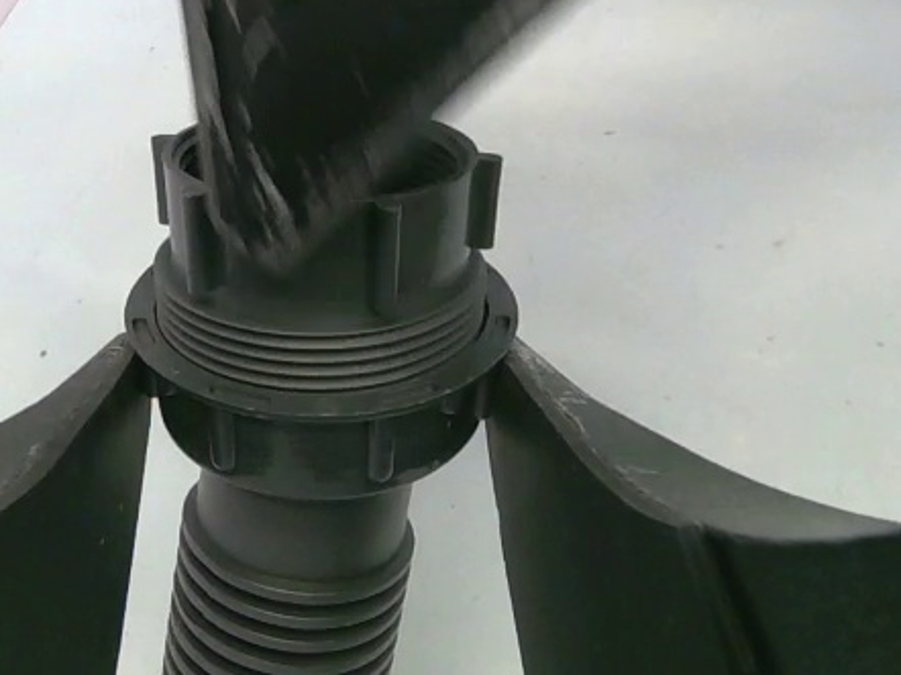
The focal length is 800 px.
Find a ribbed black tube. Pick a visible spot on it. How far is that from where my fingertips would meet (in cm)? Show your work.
Where the fingertips would meet: at (323, 335), depth ≈ 14.9 cm
Ribbed black tube: at (270, 647), depth ≈ 13.8 cm
Ahead = object depth - fingertip depth = 13.8 - 14.9 = -1.1 cm
Right of the fingertips ≈ -0.9 cm
Down from the fingertips ≈ 5.3 cm
Straight-line distance = sqrt(ahead^2 + right^2 + down^2) = sqrt((-1.1)^2 + (-0.9)^2 + 5.3^2) = 5.5 cm
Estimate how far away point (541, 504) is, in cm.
10.8
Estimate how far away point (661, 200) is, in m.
0.331
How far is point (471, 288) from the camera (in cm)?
13.1
